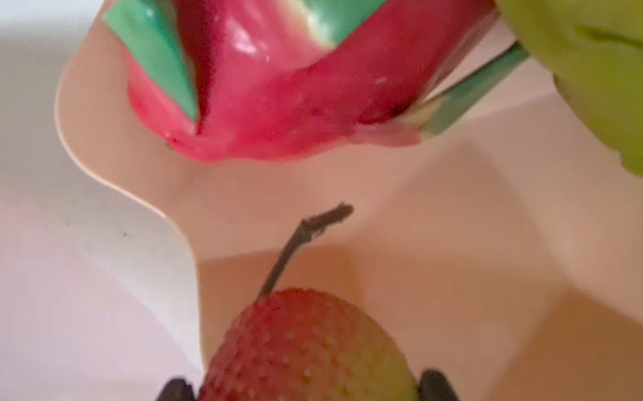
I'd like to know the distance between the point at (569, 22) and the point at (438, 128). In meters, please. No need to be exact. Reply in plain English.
About 0.05 metres apart.
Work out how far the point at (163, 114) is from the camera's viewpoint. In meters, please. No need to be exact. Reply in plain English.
About 0.12 metres.
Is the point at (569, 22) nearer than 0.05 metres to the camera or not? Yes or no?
No
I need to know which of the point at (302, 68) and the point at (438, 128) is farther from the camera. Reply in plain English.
It's the point at (438, 128).
